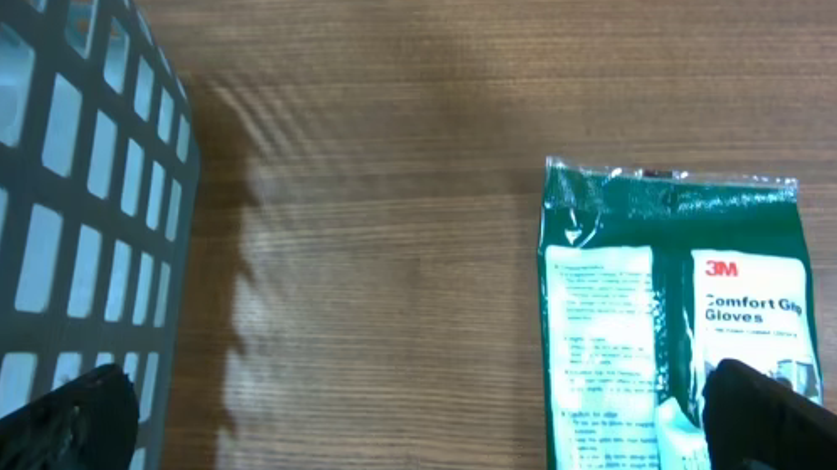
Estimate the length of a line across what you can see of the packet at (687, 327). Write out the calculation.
Actual span ≈ 13.1 cm
Endpoints: (541, 330), (811, 326)
Span in pixels = sqrt((811 - 541)^2 + (330 - 326)^2) = 270 px
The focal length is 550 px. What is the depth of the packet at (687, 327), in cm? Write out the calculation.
Distance from the camera = focal length * actual span / span in pixels = 550 * 13.1 / 270 = 26.7 cm
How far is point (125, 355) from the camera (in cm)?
19.2
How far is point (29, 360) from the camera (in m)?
0.138
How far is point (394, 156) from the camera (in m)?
0.299
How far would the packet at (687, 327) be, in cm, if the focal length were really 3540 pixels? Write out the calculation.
Distance from the camera = focal length * actual span / span in pixels = 3540 * 13.1 / 270 = 171.8 cm
